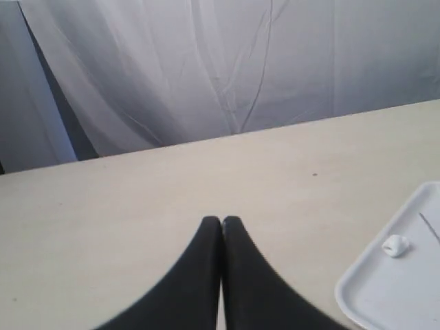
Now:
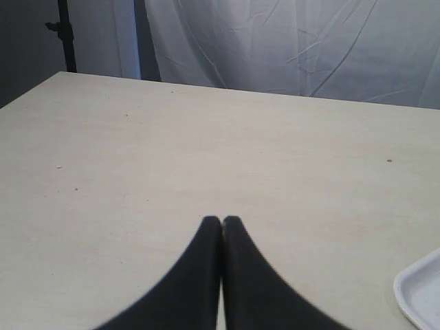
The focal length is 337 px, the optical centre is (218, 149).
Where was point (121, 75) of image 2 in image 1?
[56, 160]
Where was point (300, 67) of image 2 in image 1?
[223, 109]
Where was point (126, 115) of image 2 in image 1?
[62, 202]
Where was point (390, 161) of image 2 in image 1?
[315, 174]
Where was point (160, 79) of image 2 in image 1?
[96, 154]
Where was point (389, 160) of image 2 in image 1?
[314, 174]
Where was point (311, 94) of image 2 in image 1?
[240, 130]
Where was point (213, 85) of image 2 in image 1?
[149, 146]
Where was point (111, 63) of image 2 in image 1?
[43, 152]
